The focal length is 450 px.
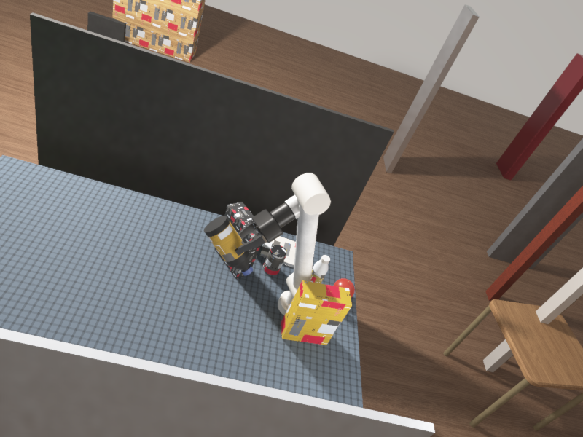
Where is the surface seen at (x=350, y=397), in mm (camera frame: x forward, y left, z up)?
(1360, -178, -537)

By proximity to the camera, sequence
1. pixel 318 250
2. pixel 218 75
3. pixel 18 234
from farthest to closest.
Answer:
pixel 318 250 > pixel 218 75 > pixel 18 234

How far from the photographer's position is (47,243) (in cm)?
142.9

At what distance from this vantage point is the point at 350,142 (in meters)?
1.840

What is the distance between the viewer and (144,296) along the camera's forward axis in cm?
139.7

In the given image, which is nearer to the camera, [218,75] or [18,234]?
[18,234]

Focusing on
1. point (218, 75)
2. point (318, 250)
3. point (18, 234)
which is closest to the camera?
point (18, 234)

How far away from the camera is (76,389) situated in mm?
950

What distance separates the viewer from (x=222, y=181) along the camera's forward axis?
200.4 cm

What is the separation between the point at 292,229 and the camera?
7.083ft

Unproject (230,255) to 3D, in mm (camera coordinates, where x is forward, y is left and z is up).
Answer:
(1170, 157, -95)

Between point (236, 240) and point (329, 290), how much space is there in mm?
353

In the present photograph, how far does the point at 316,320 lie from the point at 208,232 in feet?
1.521

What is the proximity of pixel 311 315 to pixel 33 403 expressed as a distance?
0.734m

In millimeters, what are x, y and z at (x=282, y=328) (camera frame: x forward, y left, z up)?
(1457, 29, -353)

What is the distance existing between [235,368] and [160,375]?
0.445m

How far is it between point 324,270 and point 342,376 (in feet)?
1.147

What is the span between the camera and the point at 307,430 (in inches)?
39.66

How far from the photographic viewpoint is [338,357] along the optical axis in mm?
1453

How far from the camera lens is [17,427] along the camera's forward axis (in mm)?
1086

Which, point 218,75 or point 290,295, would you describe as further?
point 218,75

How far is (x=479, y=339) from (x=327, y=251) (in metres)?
1.370
